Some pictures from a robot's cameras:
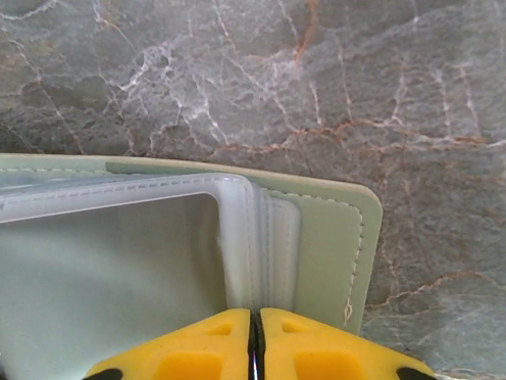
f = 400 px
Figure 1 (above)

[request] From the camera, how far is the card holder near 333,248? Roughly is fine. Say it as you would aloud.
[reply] Eight centimetres.
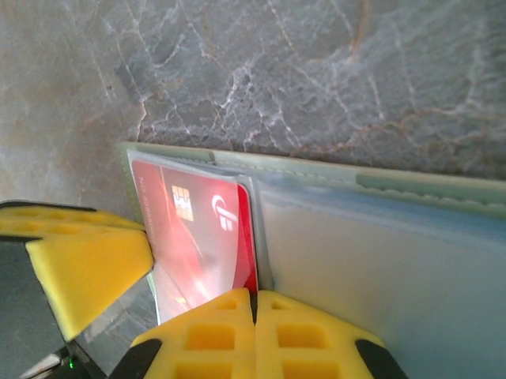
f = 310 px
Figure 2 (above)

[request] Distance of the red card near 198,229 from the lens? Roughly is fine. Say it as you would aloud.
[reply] Ten centimetres.
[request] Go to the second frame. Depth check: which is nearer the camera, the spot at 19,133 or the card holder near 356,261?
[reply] The card holder near 356,261.
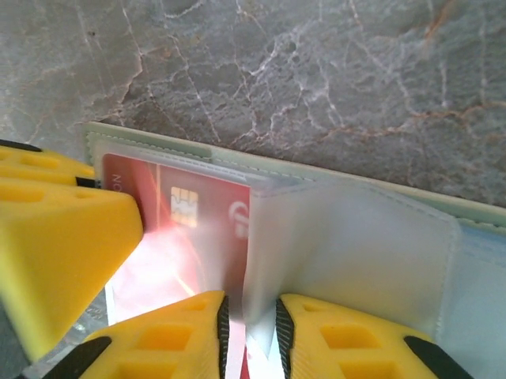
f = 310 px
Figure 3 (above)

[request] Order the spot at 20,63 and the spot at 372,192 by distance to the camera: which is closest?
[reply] The spot at 372,192.
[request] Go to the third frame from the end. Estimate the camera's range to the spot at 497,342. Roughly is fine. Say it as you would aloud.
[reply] Eight centimetres.
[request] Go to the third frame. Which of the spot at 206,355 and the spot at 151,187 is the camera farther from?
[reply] The spot at 151,187.
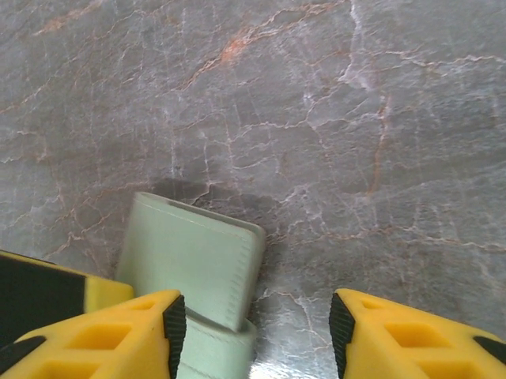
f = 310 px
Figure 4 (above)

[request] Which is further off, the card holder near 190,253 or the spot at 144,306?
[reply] The card holder near 190,253.
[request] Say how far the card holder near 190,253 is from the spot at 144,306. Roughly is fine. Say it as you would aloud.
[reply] Five centimetres.
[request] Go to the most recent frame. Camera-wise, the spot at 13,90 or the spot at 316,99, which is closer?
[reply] The spot at 316,99.
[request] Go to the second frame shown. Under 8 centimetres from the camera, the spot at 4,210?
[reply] No.
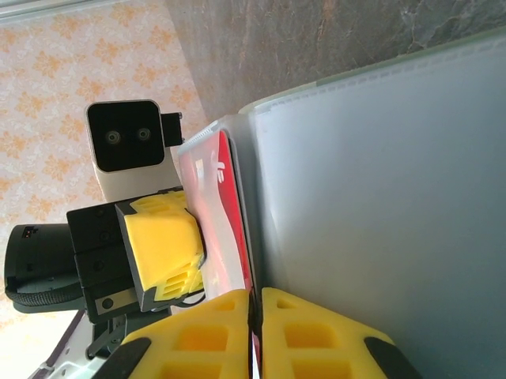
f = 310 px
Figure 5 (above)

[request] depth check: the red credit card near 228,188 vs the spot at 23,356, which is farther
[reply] The spot at 23,356.
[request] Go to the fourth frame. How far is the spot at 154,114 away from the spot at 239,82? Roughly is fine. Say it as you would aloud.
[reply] Six centimetres.
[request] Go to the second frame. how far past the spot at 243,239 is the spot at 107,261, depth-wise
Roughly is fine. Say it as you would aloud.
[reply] Two centimetres.
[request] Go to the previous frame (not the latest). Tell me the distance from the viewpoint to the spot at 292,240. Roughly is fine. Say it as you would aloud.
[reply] Fourteen centimetres.
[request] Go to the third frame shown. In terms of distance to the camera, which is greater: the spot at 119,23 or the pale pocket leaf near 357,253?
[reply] The spot at 119,23.
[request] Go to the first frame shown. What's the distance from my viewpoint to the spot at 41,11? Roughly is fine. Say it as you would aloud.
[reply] Eight centimetres.
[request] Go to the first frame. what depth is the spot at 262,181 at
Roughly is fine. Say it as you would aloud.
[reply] Eight centimetres.
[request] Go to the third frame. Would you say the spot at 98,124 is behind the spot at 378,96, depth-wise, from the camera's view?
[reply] Yes.
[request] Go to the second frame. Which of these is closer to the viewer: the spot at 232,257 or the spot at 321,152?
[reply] The spot at 321,152.
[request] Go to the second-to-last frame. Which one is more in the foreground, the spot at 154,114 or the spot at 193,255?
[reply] The spot at 193,255.
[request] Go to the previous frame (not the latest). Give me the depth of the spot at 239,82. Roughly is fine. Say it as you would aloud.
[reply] Sixteen centimetres.
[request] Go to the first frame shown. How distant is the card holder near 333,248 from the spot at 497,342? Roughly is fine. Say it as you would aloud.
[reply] Four centimetres.
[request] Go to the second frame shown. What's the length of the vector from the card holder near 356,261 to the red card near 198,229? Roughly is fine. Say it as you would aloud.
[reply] Five centimetres.
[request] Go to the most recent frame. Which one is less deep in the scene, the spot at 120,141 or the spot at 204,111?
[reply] The spot at 120,141.
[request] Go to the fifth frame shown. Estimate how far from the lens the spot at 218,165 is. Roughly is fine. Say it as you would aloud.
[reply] Nine centimetres.
